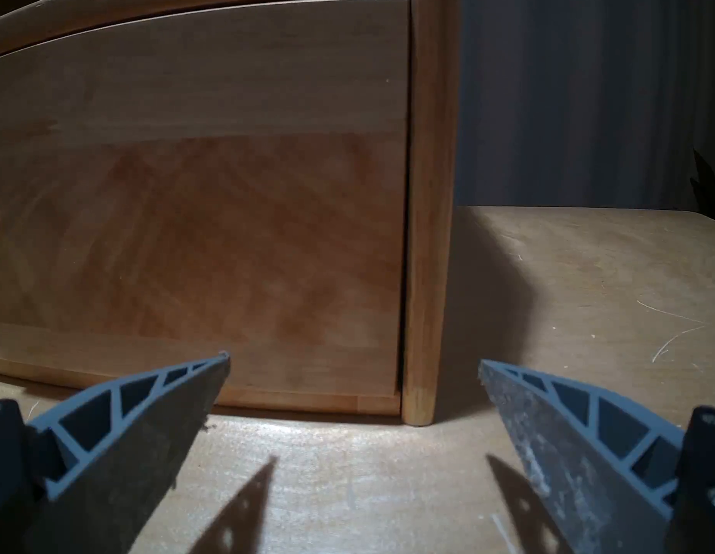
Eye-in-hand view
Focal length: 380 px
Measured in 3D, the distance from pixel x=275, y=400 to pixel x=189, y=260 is 69 millimeters.
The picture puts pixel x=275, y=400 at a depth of 158 millimeters.
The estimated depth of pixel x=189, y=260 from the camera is 130 millimeters.
